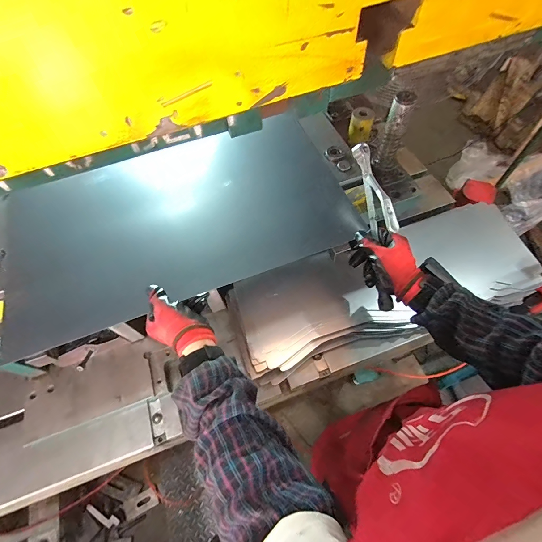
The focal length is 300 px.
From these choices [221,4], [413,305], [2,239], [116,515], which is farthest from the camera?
[116,515]

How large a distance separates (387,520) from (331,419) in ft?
3.473

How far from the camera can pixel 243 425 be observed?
0.349m

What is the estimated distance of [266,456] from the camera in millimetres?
322

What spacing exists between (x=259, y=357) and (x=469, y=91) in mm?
2606

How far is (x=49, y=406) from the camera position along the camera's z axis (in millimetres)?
698

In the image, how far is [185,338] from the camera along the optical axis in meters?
0.417

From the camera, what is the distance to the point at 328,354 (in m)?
0.716

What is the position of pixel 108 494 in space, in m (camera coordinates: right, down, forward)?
(-0.758, 1.046, 1.418)

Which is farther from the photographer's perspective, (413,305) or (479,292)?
(479,292)

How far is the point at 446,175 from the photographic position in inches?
88.71

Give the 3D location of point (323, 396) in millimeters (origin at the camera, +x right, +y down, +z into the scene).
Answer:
(214, 516, 1244)

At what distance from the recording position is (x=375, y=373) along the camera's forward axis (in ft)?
3.852

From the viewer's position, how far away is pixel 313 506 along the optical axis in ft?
0.909

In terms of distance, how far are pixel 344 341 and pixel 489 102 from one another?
2426 mm

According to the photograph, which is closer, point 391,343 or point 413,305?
point 413,305

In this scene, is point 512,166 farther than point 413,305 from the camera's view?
Yes

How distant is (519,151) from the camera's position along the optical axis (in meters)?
2.205

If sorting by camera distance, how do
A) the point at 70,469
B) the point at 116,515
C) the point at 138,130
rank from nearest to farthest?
the point at 138,130 < the point at 70,469 < the point at 116,515

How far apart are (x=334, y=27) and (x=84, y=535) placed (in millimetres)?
1973

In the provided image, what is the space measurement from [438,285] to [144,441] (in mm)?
667

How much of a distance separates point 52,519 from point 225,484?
152.1cm

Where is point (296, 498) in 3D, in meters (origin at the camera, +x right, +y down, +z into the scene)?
(0.024, 0.216, 0.289)
